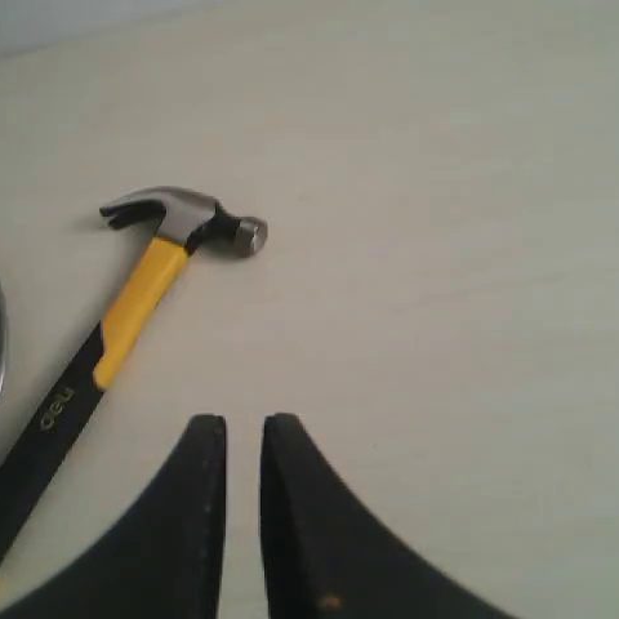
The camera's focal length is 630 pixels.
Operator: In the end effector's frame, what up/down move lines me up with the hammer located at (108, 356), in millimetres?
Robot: Go 96 millimetres down.
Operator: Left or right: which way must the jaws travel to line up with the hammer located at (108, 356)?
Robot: Should be left.
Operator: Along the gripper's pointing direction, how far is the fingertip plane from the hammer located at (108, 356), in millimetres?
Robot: 237 millimetres from the fingertips.
